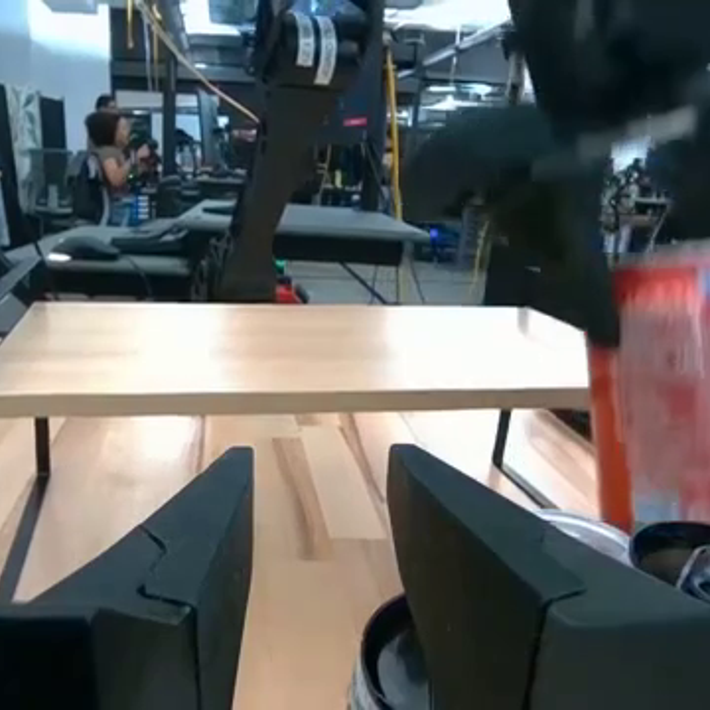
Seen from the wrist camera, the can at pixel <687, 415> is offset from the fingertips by 6.1in right.
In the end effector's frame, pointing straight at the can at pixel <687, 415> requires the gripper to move down.
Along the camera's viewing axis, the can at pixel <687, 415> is 9.9in out.
